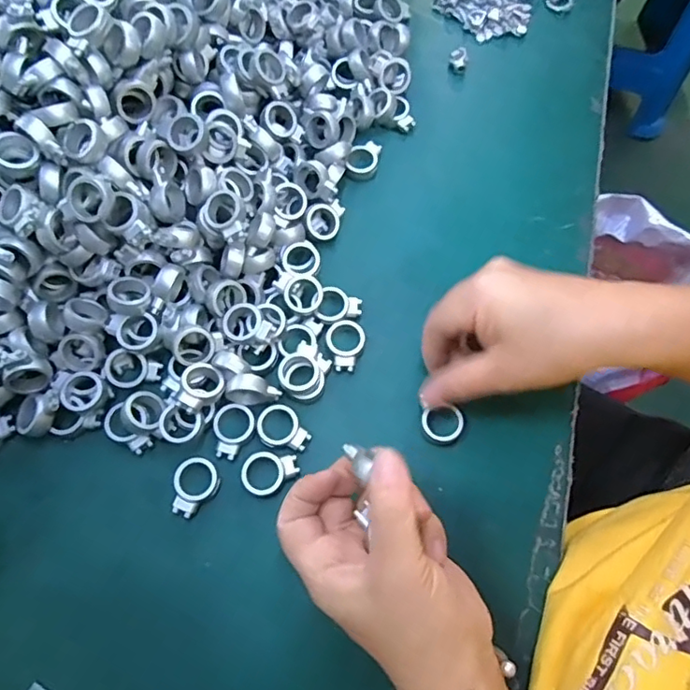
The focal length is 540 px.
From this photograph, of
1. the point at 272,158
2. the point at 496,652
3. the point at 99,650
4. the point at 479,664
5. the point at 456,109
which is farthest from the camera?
the point at 456,109

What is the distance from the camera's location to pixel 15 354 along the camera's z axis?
31.5 cm

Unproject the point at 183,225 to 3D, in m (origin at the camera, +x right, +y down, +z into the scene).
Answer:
(-0.107, -0.079, 0.359)

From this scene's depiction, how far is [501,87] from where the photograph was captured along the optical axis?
1.507 ft

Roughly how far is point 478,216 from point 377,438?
192mm

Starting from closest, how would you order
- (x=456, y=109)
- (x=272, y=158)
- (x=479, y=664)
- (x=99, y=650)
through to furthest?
(x=479, y=664) → (x=99, y=650) → (x=272, y=158) → (x=456, y=109)

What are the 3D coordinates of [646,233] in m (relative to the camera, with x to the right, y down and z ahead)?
(0.345, -0.128, 0.618)

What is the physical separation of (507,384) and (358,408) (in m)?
0.097

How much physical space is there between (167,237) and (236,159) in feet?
0.258

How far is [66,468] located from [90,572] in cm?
6.4

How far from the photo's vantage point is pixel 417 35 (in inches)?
18.70

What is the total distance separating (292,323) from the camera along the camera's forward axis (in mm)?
361

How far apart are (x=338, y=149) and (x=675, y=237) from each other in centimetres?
42.8

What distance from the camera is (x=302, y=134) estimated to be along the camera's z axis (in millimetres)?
410

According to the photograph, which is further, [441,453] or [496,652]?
[441,453]

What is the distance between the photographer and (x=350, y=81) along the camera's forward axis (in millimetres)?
434

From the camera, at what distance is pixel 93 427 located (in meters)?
0.338

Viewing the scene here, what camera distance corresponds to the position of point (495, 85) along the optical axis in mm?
459

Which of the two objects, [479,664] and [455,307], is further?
[455,307]

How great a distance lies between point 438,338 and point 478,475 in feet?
0.293

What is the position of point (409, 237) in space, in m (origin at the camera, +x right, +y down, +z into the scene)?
(0.048, -0.080, 0.401)

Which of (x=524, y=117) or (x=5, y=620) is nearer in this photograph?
(x=5, y=620)

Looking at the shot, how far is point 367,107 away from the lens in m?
0.418
